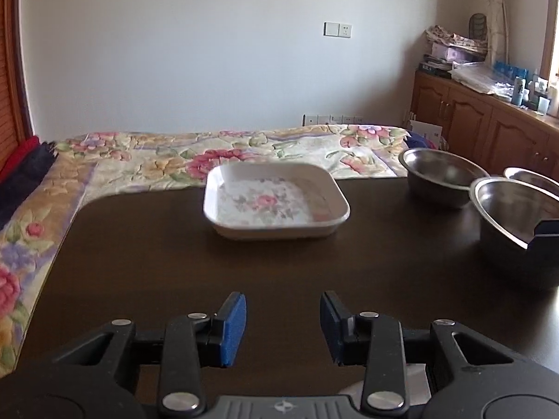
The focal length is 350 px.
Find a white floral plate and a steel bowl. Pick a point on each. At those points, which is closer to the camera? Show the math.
White floral plate: at (272, 200), depth ≈ 38.3 cm
Steel bowl: at (510, 206), depth ≈ 34.6 cm
Comparison: 34.6 < 38.3
Closer: steel bowl
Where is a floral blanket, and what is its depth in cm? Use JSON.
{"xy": [95, 165], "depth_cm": 96.5}
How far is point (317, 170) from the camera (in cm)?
41.8
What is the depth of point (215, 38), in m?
1.700
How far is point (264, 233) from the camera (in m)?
0.319
